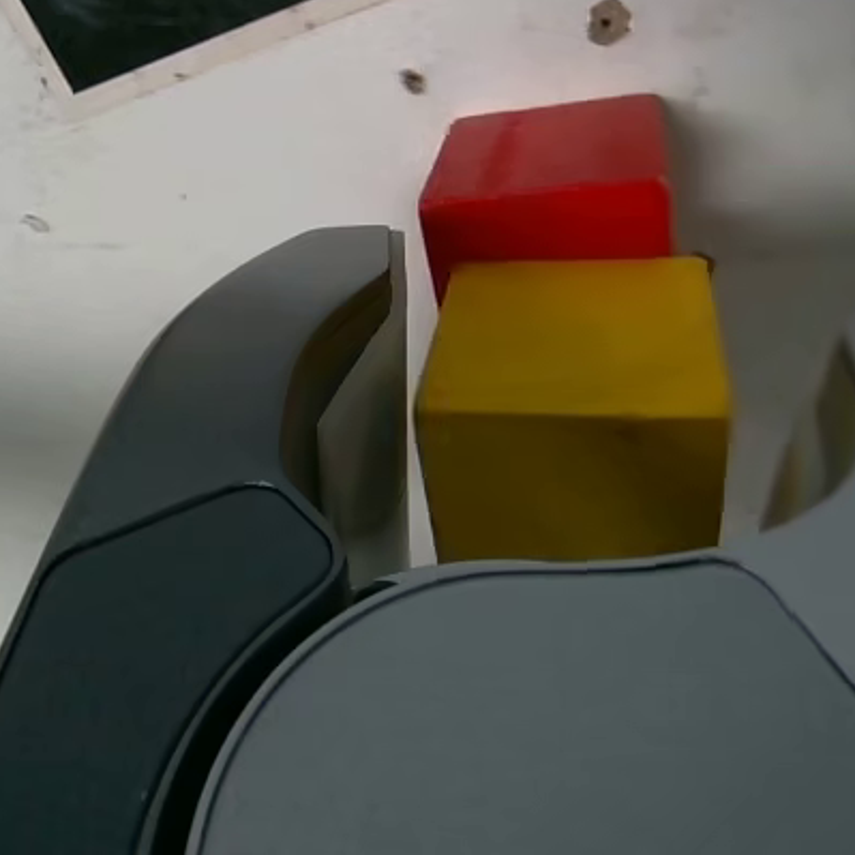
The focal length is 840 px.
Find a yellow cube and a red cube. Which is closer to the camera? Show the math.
Yellow cube: at (541, 474), depth ≈ 11.1 cm
Red cube: at (564, 181), depth ≈ 13.4 cm
Depths: 11.1 < 13.4
Closer to the camera: yellow cube
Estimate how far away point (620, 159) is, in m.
0.14
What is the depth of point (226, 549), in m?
0.07
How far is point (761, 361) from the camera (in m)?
0.19
